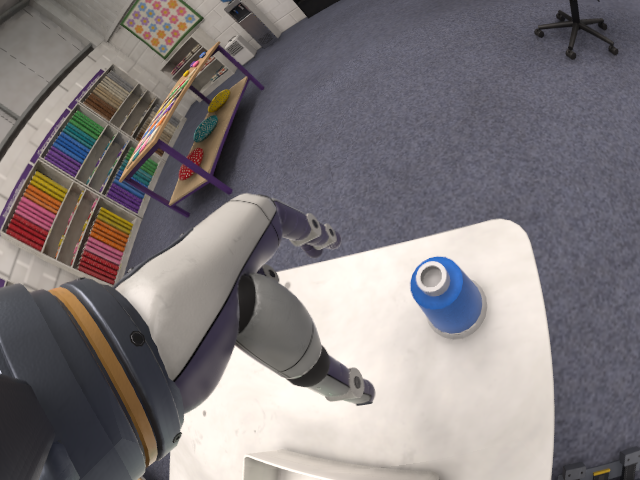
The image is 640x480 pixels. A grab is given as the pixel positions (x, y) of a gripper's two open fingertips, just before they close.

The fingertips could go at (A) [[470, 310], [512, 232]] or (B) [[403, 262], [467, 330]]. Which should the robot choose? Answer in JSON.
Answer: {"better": "B", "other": "slips"}

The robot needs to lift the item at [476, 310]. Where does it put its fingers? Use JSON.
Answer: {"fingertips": [[413, 317], [473, 266]]}

